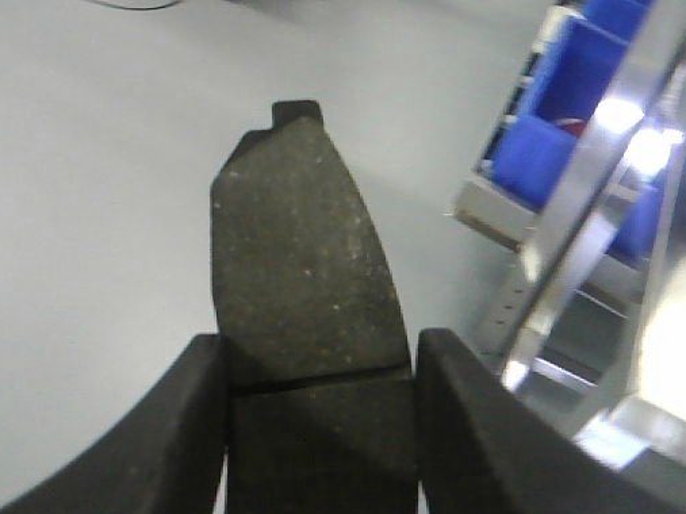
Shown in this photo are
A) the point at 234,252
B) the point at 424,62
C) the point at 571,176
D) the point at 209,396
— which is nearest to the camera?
the point at 209,396

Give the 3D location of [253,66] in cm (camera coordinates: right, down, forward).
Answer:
(-24.3, -51.9, 178.5)

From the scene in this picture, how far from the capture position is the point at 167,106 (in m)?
1.637

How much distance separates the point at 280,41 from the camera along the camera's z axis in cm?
187.9

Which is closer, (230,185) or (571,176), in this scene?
(230,185)

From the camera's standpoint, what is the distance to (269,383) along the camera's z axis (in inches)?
4.59

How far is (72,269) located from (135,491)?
1331 mm

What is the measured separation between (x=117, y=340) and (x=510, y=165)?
0.761m

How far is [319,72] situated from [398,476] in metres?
1.793

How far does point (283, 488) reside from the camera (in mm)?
115

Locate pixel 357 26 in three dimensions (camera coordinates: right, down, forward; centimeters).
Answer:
(4.6, -70.1, 198.9)

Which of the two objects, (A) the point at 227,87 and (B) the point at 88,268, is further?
(A) the point at 227,87

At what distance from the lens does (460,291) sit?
1.430 m

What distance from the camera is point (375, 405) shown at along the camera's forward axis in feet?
0.389

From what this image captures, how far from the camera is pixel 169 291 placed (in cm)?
130.7

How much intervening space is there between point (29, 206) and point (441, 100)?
1086 mm

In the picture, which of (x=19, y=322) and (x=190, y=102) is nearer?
(x=19, y=322)

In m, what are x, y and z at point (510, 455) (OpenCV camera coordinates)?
(0.019, 0.023, 0.080)

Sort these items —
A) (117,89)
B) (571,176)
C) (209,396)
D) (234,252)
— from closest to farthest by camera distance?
(209,396), (234,252), (571,176), (117,89)

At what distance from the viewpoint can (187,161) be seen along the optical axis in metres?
1.531

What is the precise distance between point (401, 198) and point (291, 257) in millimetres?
1466

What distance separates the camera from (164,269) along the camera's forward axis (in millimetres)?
1335

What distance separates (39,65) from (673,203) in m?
1.599
